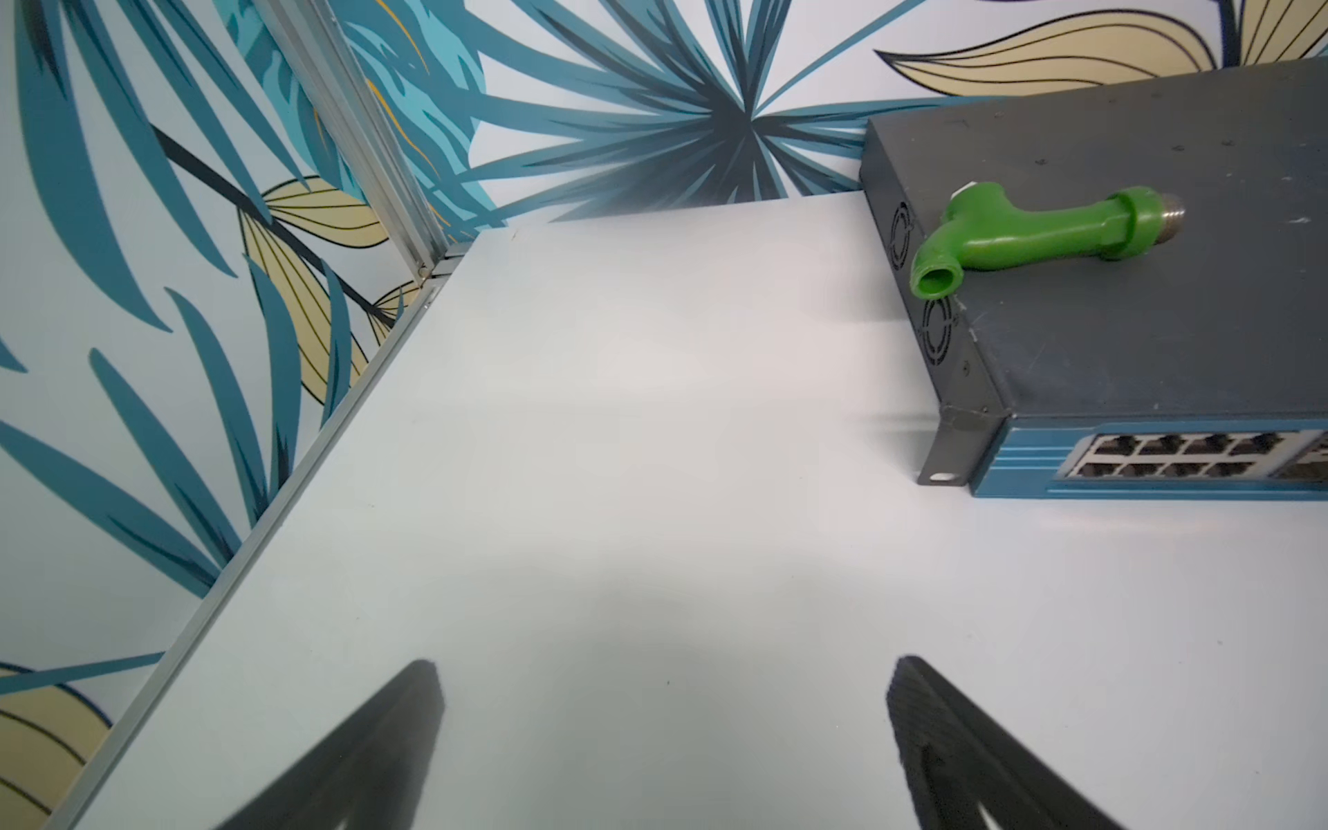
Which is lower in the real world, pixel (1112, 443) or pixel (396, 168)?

Pixel (1112, 443).

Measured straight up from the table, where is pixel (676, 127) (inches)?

Around 2.1 inches.

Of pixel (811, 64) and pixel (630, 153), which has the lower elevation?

Pixel (630, 153).

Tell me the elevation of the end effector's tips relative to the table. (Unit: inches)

Around 3.3 inches.

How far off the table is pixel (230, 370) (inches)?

Around 1.1 inches.

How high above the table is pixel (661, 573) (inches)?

Around 0.0 inches.

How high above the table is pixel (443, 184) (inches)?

Around 1.4 inches.

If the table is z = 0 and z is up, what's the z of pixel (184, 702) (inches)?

Around 0.0 inches.

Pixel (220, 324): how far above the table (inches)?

Around 2.0 inches.

